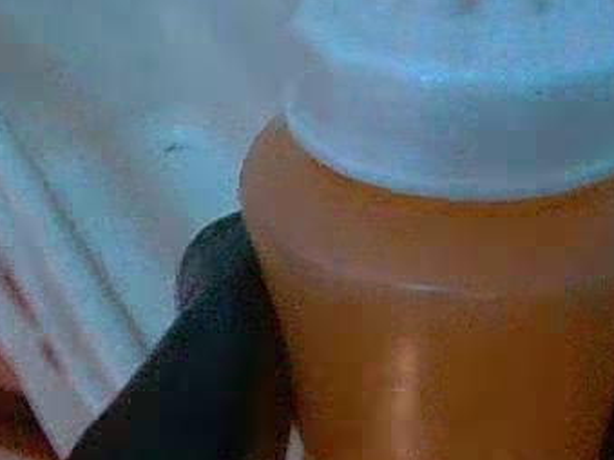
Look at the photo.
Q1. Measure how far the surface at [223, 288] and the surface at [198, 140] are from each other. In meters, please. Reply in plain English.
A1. Best guess: 0.229 meters.

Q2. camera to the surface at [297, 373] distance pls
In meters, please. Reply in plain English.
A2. Maybe 0.076 meters.

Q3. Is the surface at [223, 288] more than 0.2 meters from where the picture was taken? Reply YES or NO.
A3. NO.

